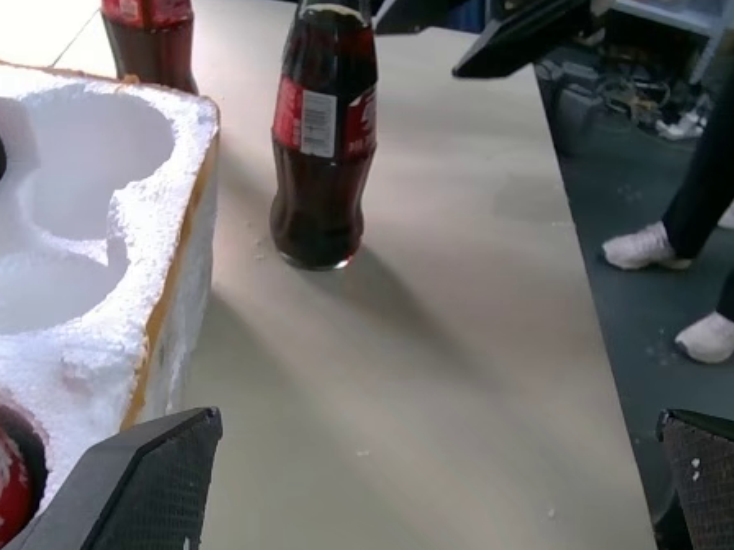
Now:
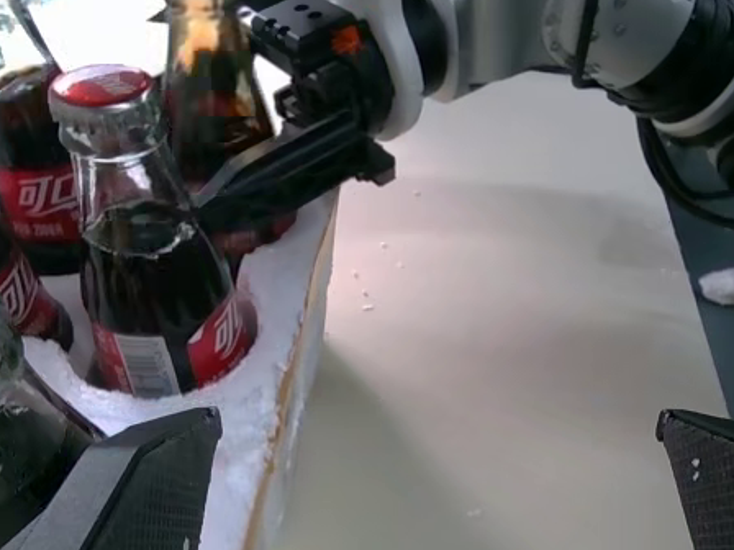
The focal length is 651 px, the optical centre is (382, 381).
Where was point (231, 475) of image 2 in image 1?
[95, 407]
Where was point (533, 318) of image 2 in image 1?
[424, 267]
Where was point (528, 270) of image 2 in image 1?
[421, 221]
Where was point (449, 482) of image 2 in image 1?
[338, 423]
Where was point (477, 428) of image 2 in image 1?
[367, 371]
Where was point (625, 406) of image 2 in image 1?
[509, 350]
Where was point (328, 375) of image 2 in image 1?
[217, 323]
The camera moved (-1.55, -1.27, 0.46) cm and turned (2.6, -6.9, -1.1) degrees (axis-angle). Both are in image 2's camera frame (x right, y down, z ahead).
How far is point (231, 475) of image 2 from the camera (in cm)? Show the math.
Match in image 1: (95, 407)
Lens distortion: small
Without the rotation = (95, 407) rotated by (-2.6, 6.9, 1.1) degrees = (183, 430)
Disparity in x = 183 − 231 = -48 px
Pixels from centre = 183 − 382 = -199 px
Depth = (focal length × move right − pixels from centre × move ahead) / disparity = (651 × (-1.55) − (-199) × 0.46) / (-48) = (-1009.05 − (-91.54)) / (-48) = -917.51 / (-48) = 19.1 cm
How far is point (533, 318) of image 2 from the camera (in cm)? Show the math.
Match in image 1: (424, 267)
Lens distortion: small
Without the rotation = (424, 267) rotated by (-2.6, 6.9, 1.1) degrees = (505, 297)
Disparity in x = 505 − 533 = -28 px
Pixels from centre = 505 − 382 = 123 px
Depth = (focal length × move right − pixels from centre × move ahead) / disparity = (651 × (-1.55) − 123 × 0.46) / (-28) = (-1009.05 − 56.58) / (-28) = -1065.63 / (-28) = 38.1 cm
